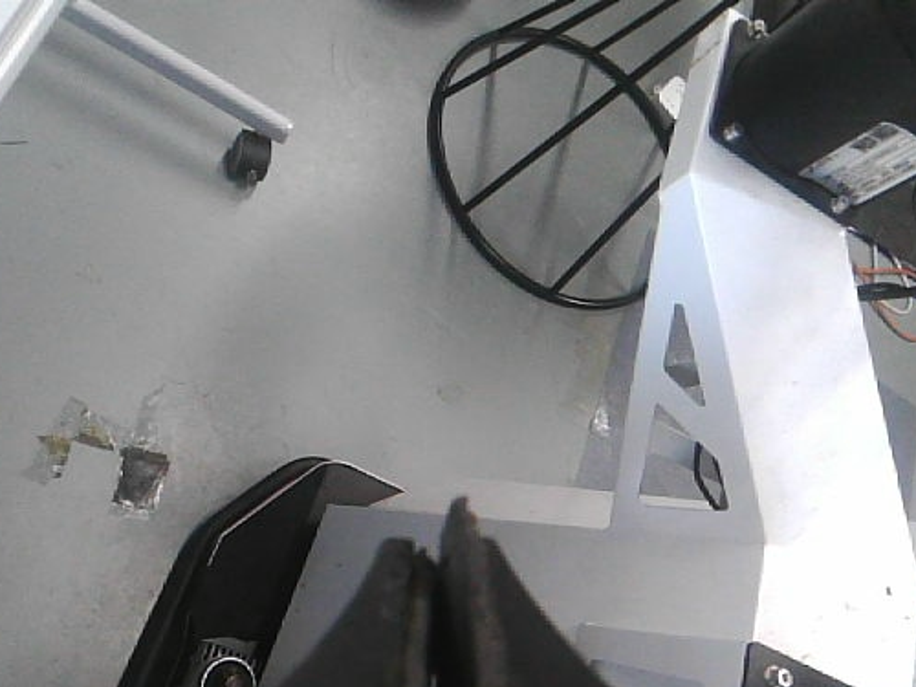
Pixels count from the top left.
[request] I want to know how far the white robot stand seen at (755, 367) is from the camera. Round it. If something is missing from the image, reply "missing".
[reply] 17 inches.
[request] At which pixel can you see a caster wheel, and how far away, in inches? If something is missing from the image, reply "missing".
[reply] (244, 158), 40 inches
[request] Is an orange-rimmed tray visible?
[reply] No.
